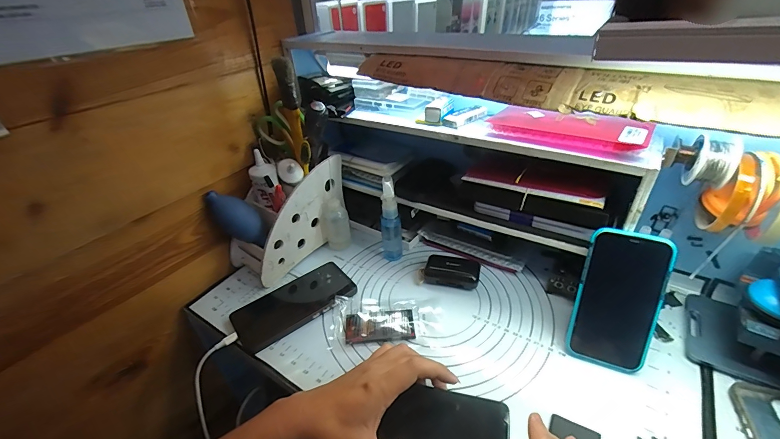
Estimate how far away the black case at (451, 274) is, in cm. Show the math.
Opposite edges: (424, 267), (479, 276)
Physical size: about 8.2 cm
Apparent size = sqrt((479 - 424)^2 + (276 - 267)^2) = 56 px
Focal length: about 350 px
Depth = focal length * physical size / apparent size = 350 * 8.2 / 56 = 51.2 cm
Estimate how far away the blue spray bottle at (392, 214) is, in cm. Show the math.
Opposite edges: (387, 176), (393, 261)
Physical size: about 12.8 cm
Apparent size = sqrt((393 - 387)^2 + (261 - 176)^2) = 85 px
Depth = focal length * physical size / apparent size = 350 * 12.8 / 85 = 52.7 cm
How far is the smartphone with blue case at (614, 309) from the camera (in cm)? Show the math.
Opposite edges: (638, 232), (600, 365)
Physical size: about 15.0 cm
Apparent size = sqrt((638 - 600)^2 + (365 - 232)^2) = 138 px
Depth = focal length * physical size / apparent size = 350 * 15.0 / 138 = 38.0 cm
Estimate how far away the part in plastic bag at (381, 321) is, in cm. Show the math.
Opposite edges: (338, 319), (416, 317)
Physical size: about 10.1 cm
Apparent size = sqrt((416 - 338)^2 + (319 - 317)^2) = 78 px
Depth = focal length * physical size / apparent size = 350 * 10.1 / 78 = 45.3 cm
